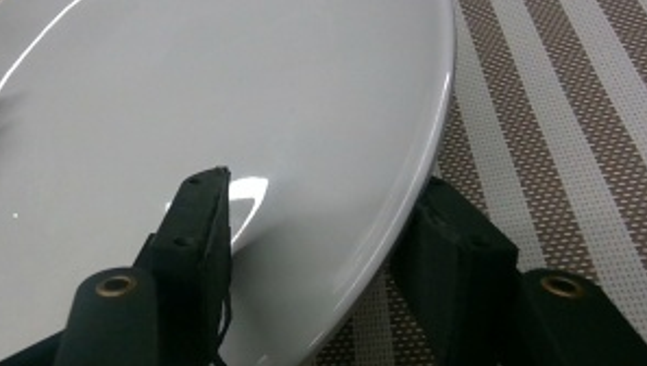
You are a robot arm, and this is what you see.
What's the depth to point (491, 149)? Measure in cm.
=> The range from the camera to point (491, 149) is 16.6 cm.
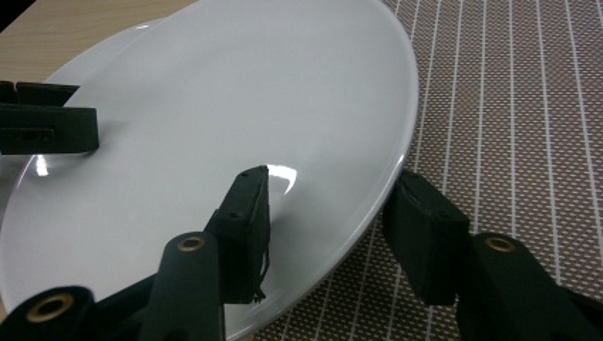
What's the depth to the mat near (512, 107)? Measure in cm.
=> The range from the camera to the mat near (512, 107) is 14.4 cm.
